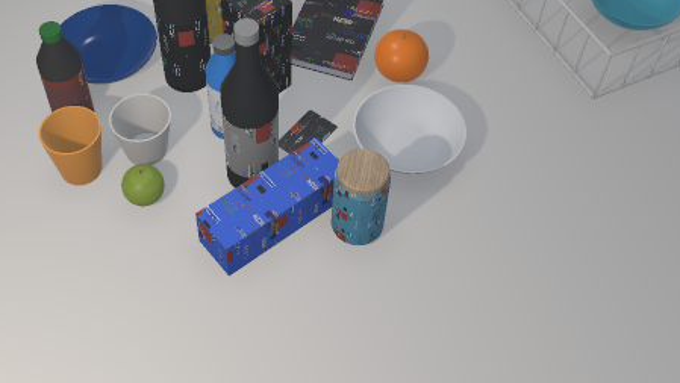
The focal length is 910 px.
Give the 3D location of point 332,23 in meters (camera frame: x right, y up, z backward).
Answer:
(-0.012, 0.274, -1.484)

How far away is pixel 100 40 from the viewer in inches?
57.35

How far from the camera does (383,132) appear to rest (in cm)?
137.7

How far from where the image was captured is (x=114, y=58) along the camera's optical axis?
1.436 m

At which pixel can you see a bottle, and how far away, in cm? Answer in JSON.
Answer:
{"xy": [61, 70], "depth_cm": 124.3}

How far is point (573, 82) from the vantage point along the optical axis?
1.456 meters

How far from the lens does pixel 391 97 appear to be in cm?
138.7

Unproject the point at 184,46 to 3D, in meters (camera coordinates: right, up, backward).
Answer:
(-0.229, 0.213, -1.321)

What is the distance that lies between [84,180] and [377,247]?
0.429 meters

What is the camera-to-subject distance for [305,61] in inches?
56.47

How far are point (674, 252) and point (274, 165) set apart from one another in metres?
0.554

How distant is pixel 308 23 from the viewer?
4.860 feet

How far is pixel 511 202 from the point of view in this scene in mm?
1324

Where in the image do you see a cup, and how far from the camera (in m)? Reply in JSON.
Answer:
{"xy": [141, 124], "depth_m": 1.342}
